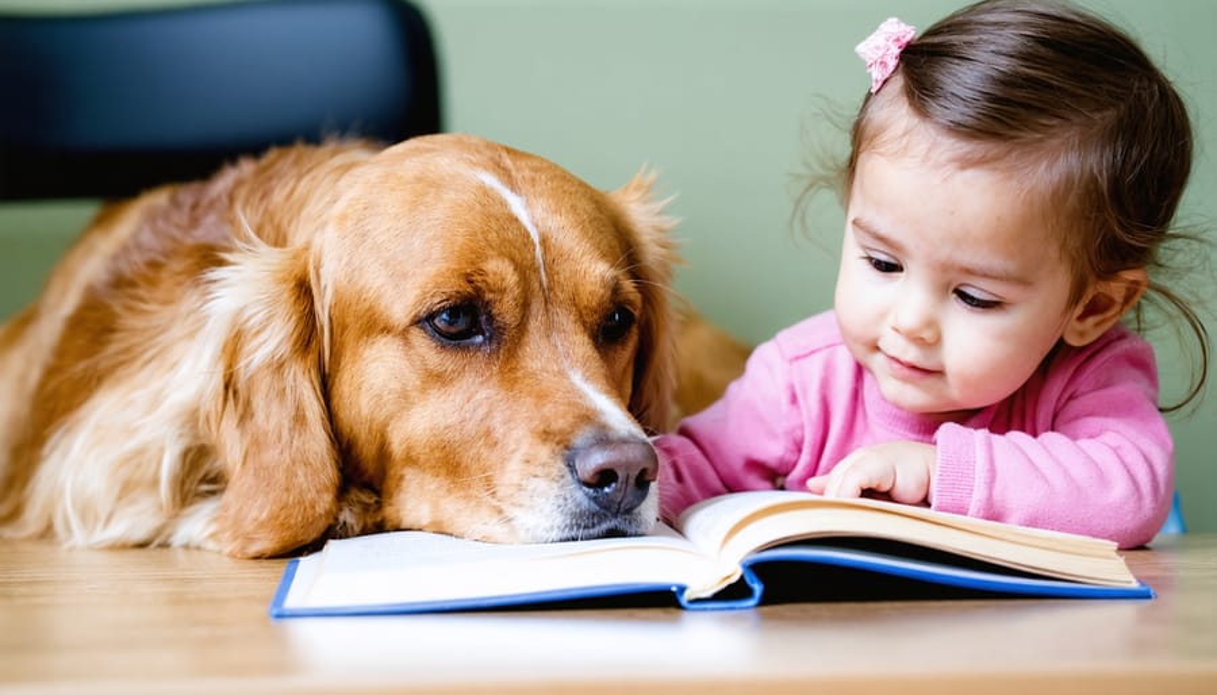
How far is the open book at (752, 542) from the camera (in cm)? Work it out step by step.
Endpoints: (285, 569), (1119, 547)
Physical span ≈ 32.5 cm
Span in the image = √((1119 − 285)² + (569 − 547)²) = 834 px
Focal length ≈ 2210 px
Depth = focal length × physical span / span in the image = 2210 × 32.5 / 834 = 86.1 cm
